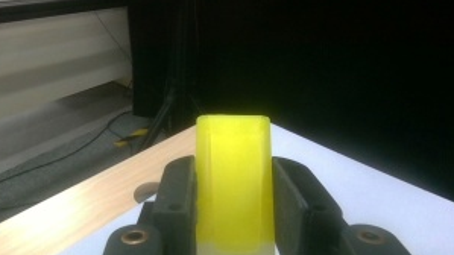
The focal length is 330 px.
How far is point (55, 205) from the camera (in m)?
0.41
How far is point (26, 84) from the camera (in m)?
1.38
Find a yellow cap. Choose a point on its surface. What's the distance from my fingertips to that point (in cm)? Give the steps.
Where the fingertips would meet: pixel (230, 186), depth ~ 11.4 cm
Yellow cap: pixel (234, 137), depth ~ 8.9 cm
Ahead = object depth - fingertip depth = 8.9 - 11.4 = -2.5 cm
Right of the fingertips ~ -0.1 cm
Down from the fingertips ~ -1.5 cm
Distance = sqrt(ahead**2 + right**2 + down**2) = sqrt((-2.5)**2 + (-0.1)**2 + (-1.5)**2) = 2.9 cm
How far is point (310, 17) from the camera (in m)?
0.91
